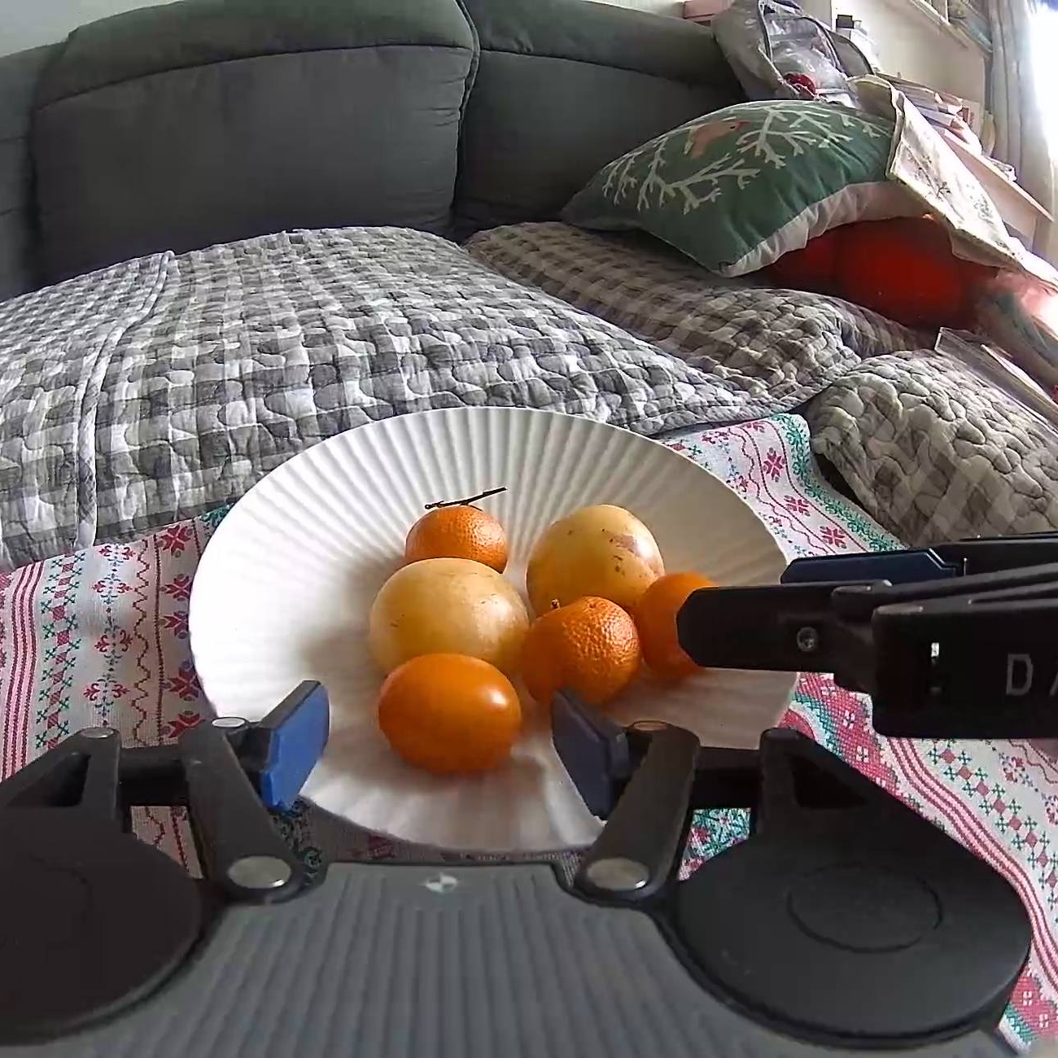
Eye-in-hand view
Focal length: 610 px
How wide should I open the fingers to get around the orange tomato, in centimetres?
Just about 3.9 cm.

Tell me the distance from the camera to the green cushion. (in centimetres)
The green cushion sits about 38.2 cm away.

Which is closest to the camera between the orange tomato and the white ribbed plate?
The orange tomato is nearer.

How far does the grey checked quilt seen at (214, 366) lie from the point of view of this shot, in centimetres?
30.2 cm.

